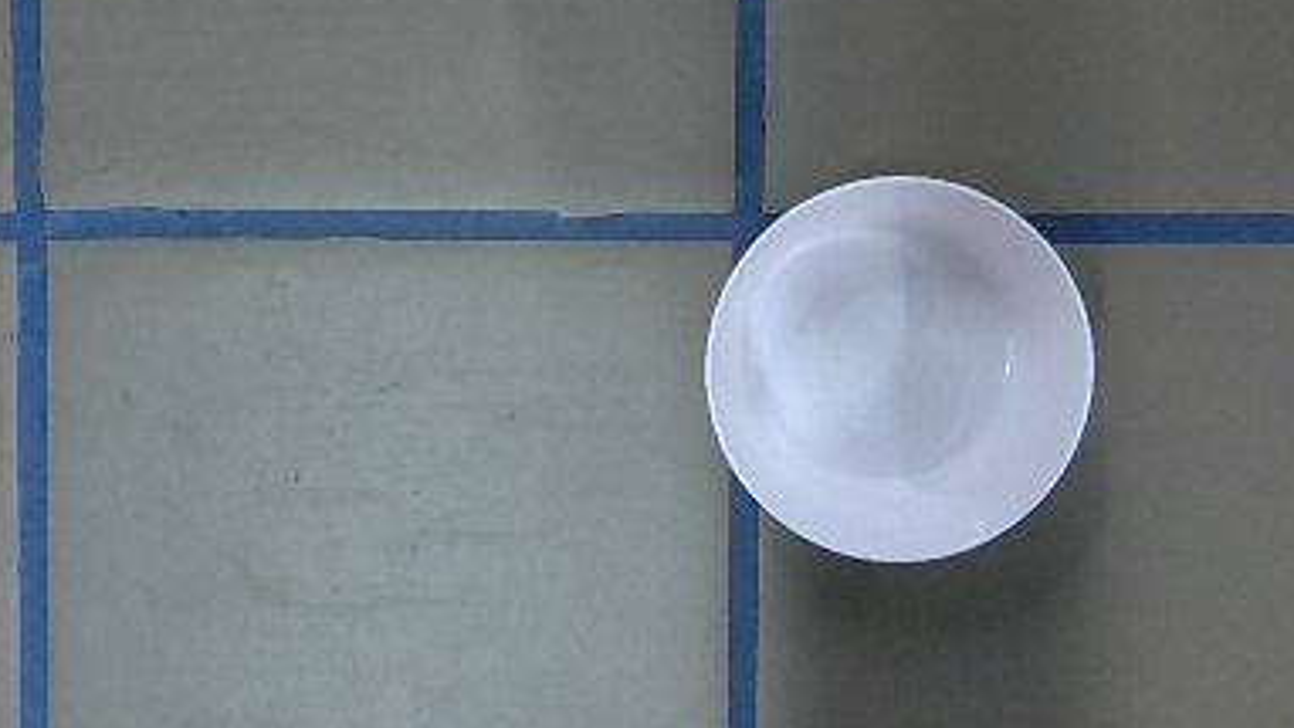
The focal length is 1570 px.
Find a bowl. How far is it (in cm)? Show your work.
Position in the image: (906, 367)
Edges: (706, 370), (1095, 370)
Size in the image = 1095 - 706 = 389 px
Actual size: about 12.1 cm
Depth = focal length * actual size / size in the image = 1570 * 12.1 / 389 = 48.8 cm
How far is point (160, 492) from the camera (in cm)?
53.1
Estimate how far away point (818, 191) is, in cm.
52.6
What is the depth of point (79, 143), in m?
0.53
